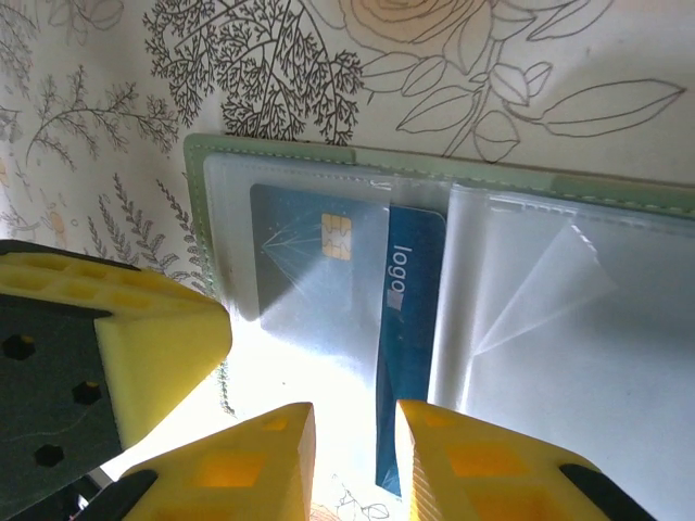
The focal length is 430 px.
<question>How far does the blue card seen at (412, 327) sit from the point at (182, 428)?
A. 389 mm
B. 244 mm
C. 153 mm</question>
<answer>C.</answer>
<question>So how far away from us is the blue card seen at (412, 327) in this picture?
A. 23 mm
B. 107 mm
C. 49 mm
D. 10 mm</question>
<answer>B.</answer>
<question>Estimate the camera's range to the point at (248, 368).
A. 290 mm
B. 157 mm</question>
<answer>B.</answer>
